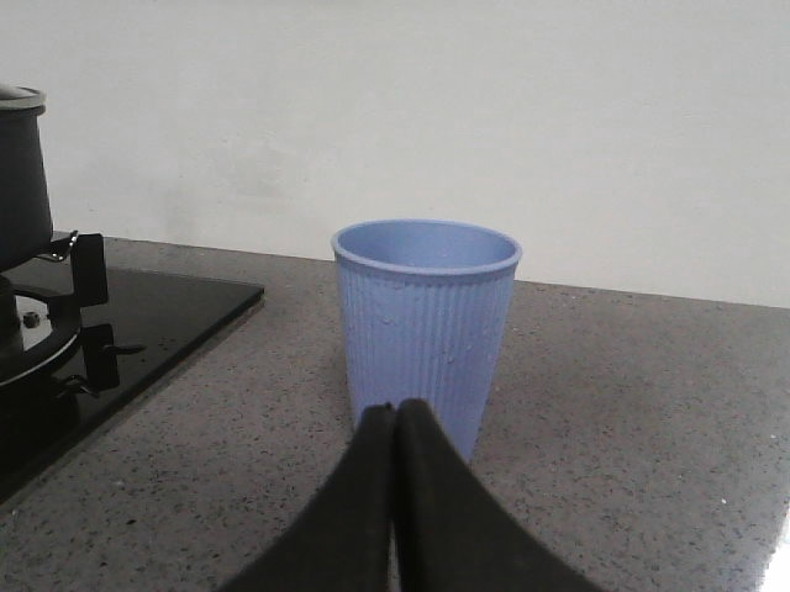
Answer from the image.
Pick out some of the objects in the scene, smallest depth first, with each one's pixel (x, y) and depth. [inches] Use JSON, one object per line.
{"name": "blue plastic cup", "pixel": [425, 302], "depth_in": 9.1}
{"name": "black cooking pot", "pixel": [26, 228], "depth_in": 13.6}

